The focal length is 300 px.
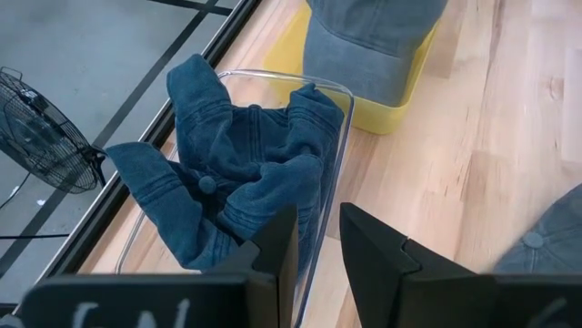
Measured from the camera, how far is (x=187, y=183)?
0.266 m

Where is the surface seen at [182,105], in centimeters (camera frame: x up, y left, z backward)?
(5.6, 10.1, -26.6)

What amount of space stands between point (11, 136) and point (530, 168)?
1564mm

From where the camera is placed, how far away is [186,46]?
2.015m

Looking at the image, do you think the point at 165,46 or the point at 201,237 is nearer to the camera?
the point at 201,237

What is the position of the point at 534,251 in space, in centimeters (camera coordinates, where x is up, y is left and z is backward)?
(-8.4, -24.2, -29.3)

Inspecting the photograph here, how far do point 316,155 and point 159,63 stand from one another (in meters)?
2.041

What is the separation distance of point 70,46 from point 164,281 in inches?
111.56

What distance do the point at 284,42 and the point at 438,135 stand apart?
0.242 m

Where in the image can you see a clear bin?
(336, 155)

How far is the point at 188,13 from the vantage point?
218.3 centimetres

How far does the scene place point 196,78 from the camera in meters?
0.265

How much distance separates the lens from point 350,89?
372 mm

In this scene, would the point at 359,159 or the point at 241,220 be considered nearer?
the point at 241,220

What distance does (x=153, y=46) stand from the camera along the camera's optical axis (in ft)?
6.743

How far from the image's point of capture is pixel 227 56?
484mm

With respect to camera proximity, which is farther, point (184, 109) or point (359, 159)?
point (359, 159)

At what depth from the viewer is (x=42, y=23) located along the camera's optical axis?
7.634 ft
